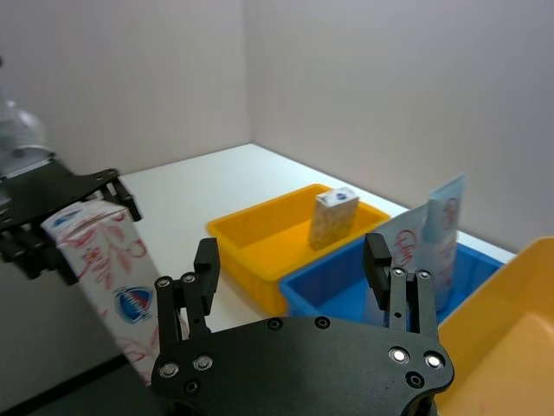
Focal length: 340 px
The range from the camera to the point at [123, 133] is eighty-four centimetres.
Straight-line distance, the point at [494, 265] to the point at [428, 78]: thirty-one centimetres.
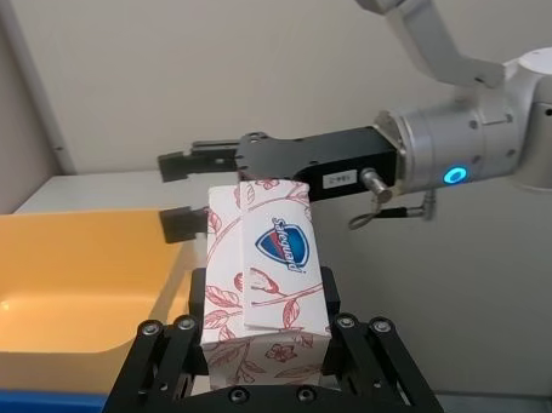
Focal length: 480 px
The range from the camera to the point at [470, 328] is one hundred one centimetres.
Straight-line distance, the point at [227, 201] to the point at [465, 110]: twenty centimetres.
